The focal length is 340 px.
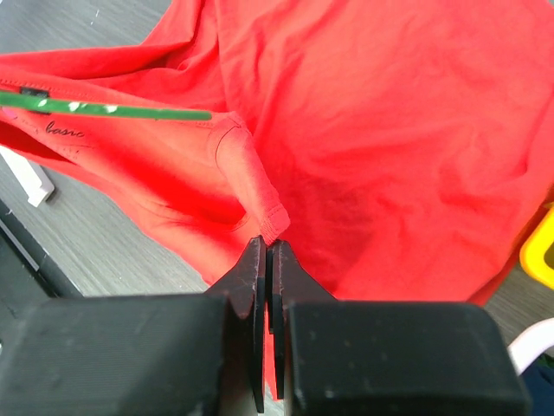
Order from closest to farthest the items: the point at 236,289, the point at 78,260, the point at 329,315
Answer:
the point at 329,315, the point at 236,289, the point at 78,260

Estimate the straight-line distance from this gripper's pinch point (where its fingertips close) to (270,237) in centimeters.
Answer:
1.5

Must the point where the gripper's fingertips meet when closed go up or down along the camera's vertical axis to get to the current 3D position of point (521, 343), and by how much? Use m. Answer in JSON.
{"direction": "down", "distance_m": 0.064}

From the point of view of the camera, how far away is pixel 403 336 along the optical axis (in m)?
0.032

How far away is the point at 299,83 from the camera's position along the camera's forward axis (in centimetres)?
38.6

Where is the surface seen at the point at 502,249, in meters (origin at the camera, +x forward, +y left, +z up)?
(0.275, -0.184, -0.034)

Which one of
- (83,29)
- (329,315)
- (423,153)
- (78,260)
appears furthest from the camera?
(83,29)

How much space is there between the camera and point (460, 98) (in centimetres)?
32.5

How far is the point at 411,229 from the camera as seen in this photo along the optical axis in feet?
1.058

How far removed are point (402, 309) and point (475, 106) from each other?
1.145 feet

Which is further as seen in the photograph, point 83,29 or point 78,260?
point 83,29

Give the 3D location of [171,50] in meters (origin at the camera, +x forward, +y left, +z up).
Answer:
(0.425, 0.134, 0.198)

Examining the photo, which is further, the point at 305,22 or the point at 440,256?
the point at 305,22

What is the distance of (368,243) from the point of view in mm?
338

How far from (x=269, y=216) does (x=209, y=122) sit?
7.1 cm

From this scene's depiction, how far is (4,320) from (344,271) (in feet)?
1.654

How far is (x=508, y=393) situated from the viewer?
0.096 feet

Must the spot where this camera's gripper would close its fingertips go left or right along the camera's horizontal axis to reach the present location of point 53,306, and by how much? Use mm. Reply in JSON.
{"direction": "left", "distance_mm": 20}

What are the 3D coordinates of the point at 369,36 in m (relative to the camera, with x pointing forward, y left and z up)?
(0.369, -0.100, 0.187)

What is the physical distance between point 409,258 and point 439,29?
0.771 feet

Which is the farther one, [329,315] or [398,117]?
[398,117]

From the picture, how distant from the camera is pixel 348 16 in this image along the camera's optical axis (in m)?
0.379

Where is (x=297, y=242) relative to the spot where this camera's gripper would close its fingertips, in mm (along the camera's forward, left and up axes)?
(213, -23, -19)

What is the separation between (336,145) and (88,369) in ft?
1.154

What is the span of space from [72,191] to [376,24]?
1.513ft

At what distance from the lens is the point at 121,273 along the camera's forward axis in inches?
17.35

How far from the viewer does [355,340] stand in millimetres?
32
